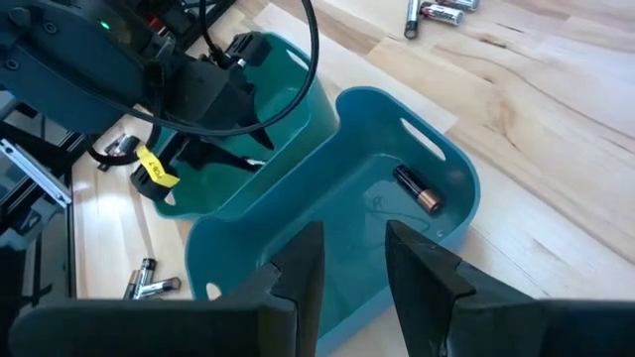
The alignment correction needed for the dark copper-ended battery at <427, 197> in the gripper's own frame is 7.4 cm right and 4.6 cm down.
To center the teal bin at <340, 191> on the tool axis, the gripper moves 0.9 cm right and 6.1 cm down.
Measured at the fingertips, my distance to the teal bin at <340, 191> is 19.7 cm.
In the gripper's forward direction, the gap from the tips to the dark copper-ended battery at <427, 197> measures 13.8 cm.
